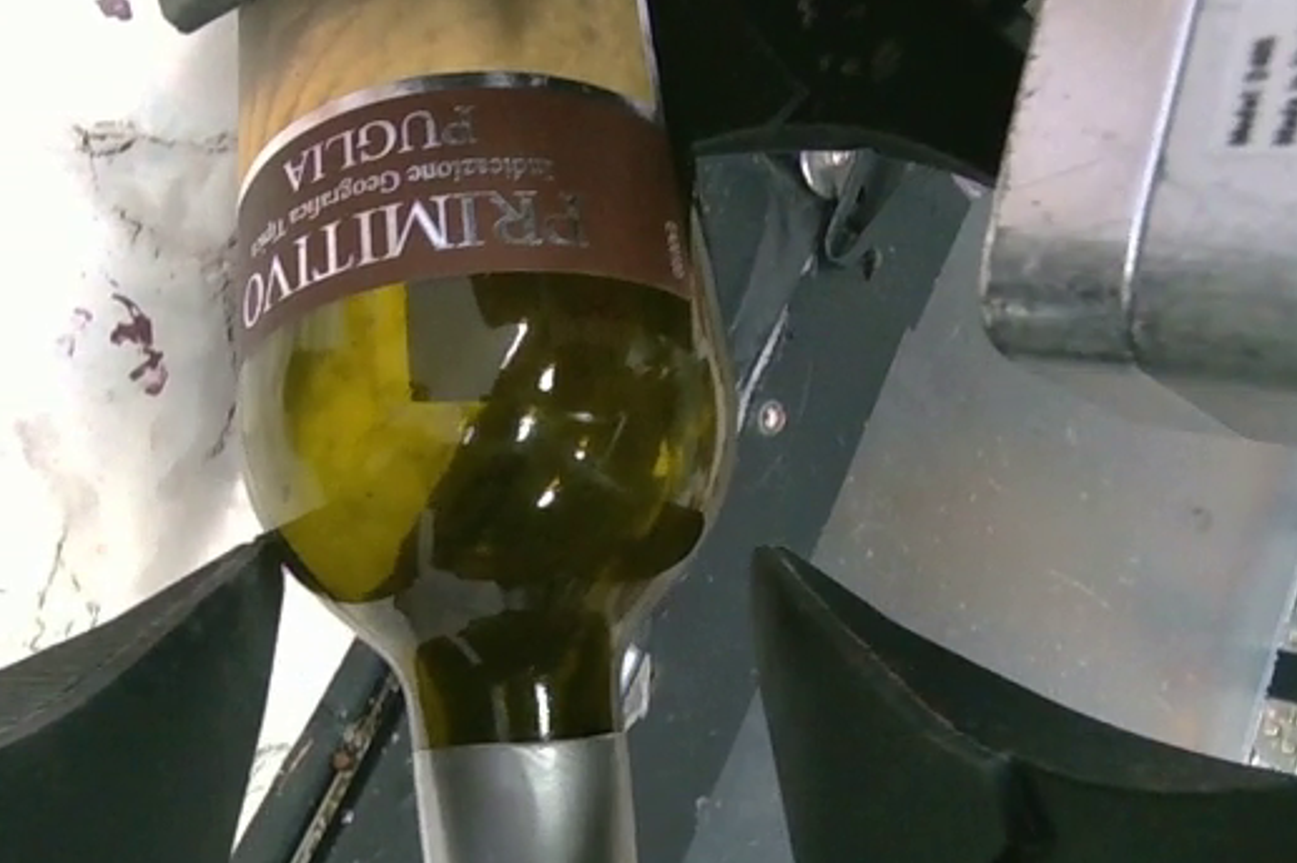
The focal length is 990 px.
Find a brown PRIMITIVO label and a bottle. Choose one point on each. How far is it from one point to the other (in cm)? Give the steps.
Brown PRIMITIVO label: at (445, 174), depth: about 12.2 cm
Bottle: at (485, 395), depth: about 11.6 cm
Offset in the image plane: about 2.8 cm
Depth offset = 12.2 - 11.6 = 0.6 cm
Straight-line distance = sqrt(offset in the image plane^2 + depth offset^2) = sqrt(2.8^2 + 0.6^2) = 2.9 cm
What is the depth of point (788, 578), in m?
0.129
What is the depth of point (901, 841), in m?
0.086
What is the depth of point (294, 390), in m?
0.124
